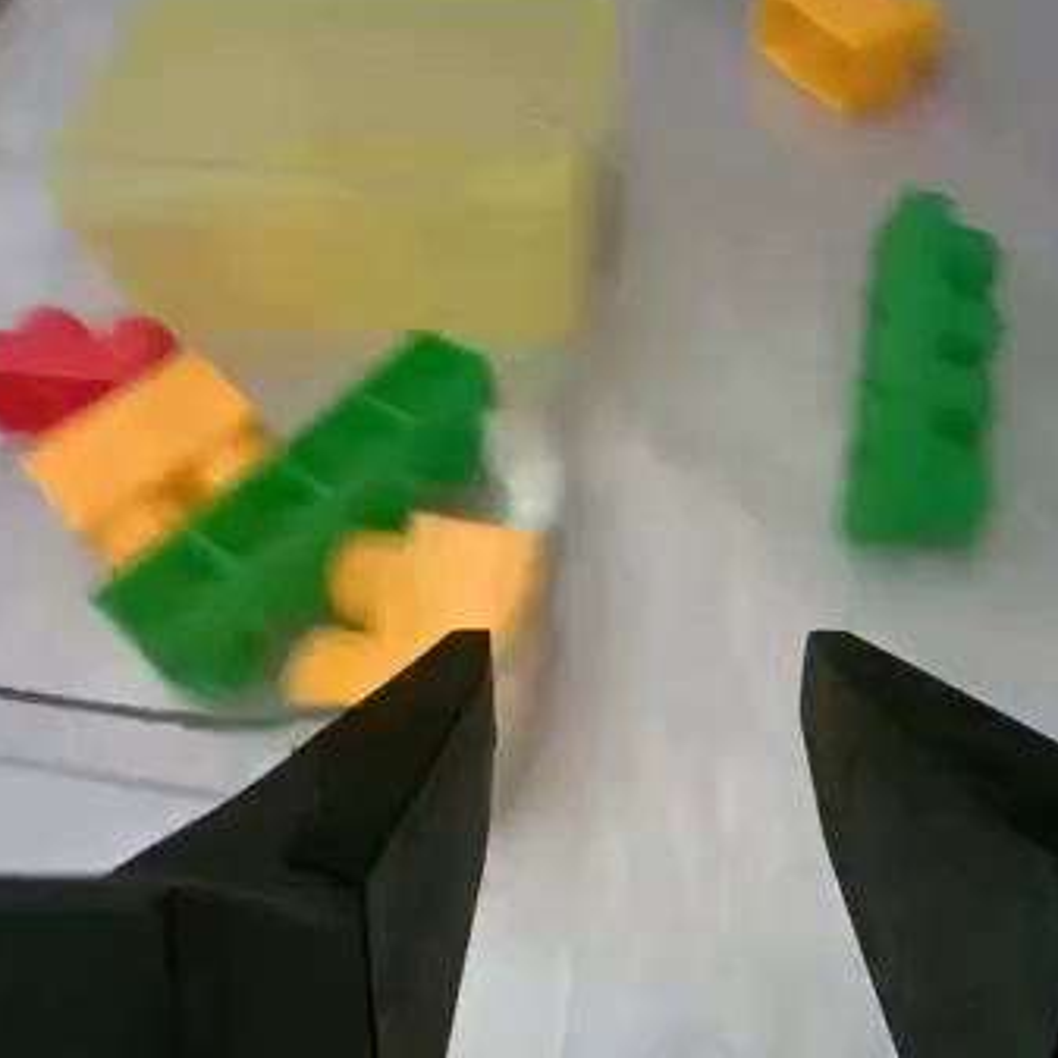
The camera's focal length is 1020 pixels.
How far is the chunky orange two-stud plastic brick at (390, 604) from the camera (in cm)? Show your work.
Real span ≈ 7.2 cm
Edge pixels: (302, 640), (538, 547)
Span in pixels = √((538 - 302)² + (640 - 547)²) = 254 px
Depth = focal length × real span / span in pixels = 1020 × 7.2 / 254 = 28.9 cm
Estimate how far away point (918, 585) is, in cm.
30.6
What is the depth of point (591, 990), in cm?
25.2
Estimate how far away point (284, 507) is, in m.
0.29
